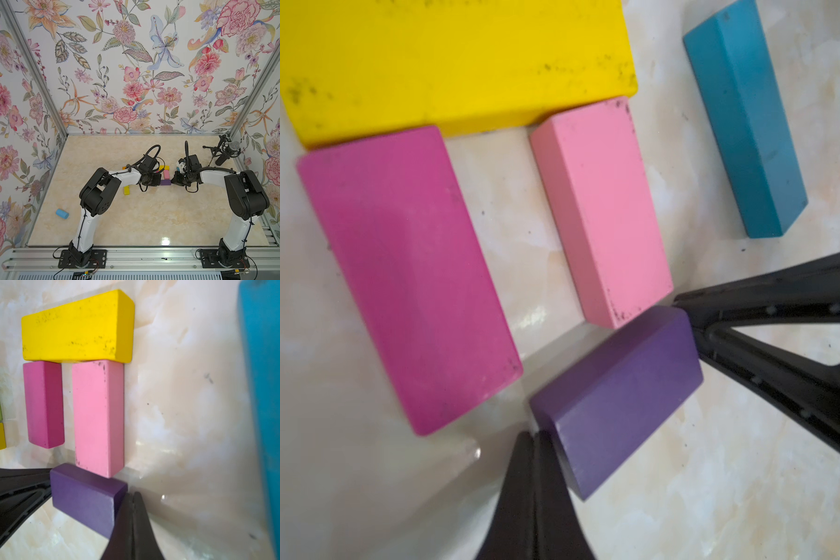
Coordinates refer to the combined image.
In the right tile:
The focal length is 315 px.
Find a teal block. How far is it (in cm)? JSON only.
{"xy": [744, 121], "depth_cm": 12.4}
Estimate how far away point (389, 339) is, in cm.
6.4
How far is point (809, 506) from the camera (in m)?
0.188
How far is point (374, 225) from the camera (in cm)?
6.3
